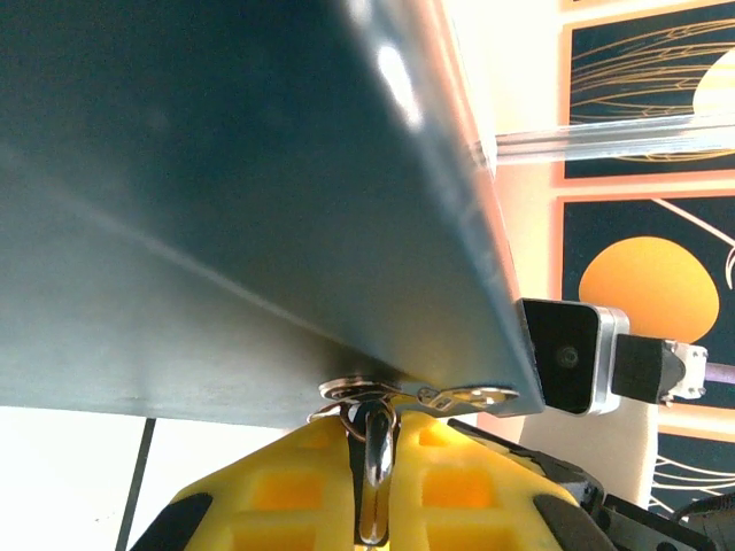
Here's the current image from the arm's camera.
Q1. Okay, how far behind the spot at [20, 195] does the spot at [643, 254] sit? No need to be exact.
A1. 65 centimeters

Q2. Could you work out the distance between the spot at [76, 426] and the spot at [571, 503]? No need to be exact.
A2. 11 centimeters

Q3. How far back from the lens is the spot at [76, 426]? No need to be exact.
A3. 11 centimeters

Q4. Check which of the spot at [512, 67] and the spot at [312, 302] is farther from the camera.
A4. the spot at [512, 67]

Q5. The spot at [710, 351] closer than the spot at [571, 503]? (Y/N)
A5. N

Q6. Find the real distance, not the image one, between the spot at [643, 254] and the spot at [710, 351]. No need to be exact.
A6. 16 centimeters

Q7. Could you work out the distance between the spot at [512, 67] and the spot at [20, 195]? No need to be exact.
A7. 71 centimeters

